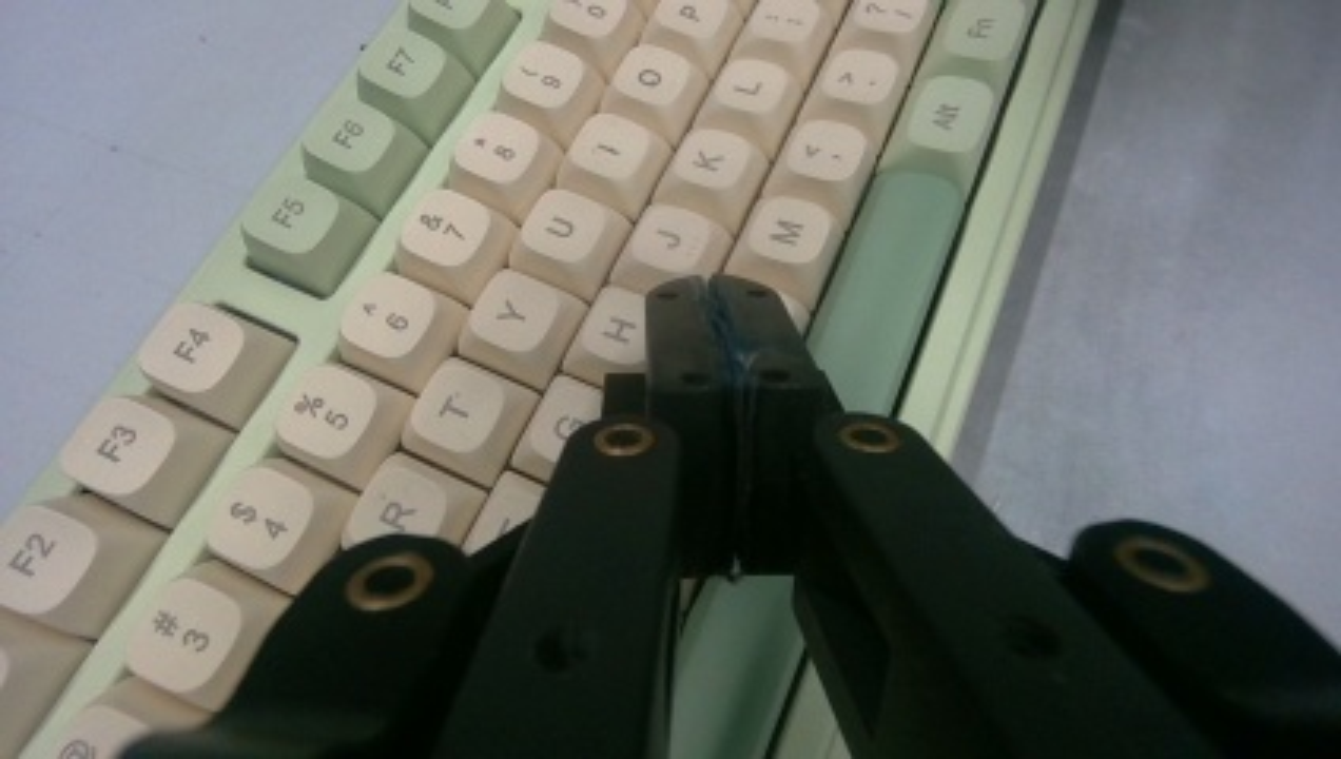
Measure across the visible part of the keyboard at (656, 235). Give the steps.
Real size ≈ 19.3 cm
Opposite edges: (66, 448), (1066, 88)
Size in the image = sqrt((1066 - 66)^2 + (448 - 88)^2) = 1063 px
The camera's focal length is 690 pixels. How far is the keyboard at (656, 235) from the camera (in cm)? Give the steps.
Distance = focal length * real size / size in the image = 690 * 19.3 / 1063 = 12.5 cm
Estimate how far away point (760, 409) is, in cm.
8.1
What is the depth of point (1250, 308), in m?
0.138
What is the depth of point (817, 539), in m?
0.079
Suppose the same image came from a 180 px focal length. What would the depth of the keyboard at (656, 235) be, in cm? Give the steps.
Distance = focal length * real size / size in the image = 180 * 19.3 / 1063 = 3.3 cm
